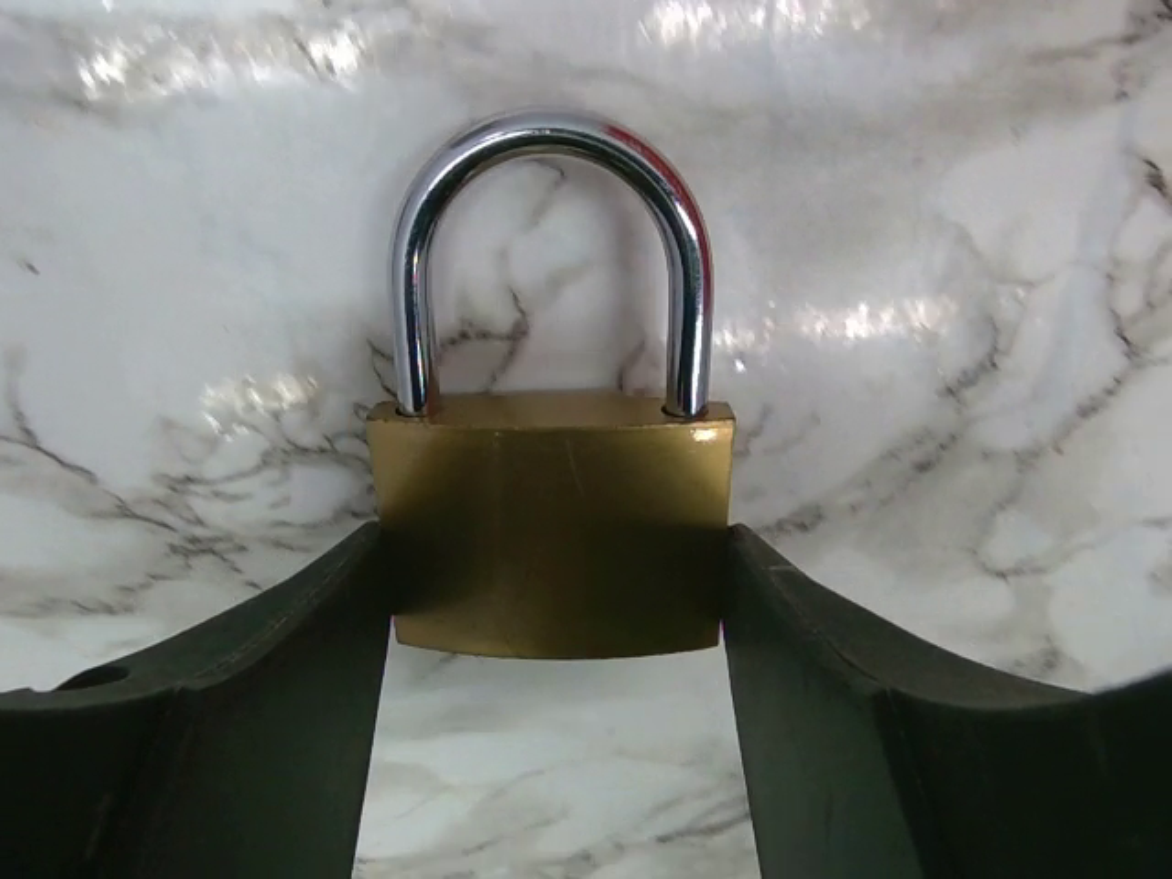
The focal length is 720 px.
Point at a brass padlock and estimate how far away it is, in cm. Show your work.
Pixel: (559, 520)
Endpoints: (551, 112), (551, 658)
Size in the image = 658 - 112 = 546 px
True size ≈ 9.9 cm
Distance = focal length * true size / size in the image = 720 * 9.9 / 546 = 13.1 cm
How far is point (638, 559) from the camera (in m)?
0.135
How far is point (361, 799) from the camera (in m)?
0.117
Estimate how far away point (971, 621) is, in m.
0.189
